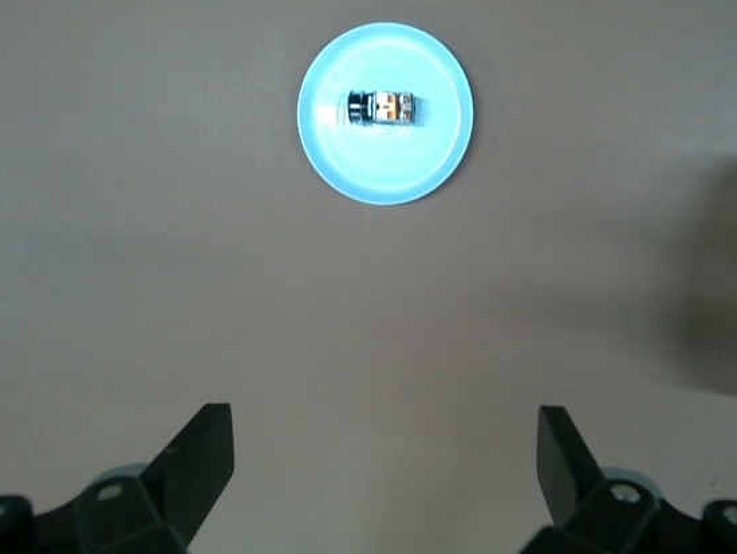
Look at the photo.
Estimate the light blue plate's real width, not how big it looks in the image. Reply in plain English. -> The light blue plate: about 184 mm.
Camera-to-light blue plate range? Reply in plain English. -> The depth is 561 mm.
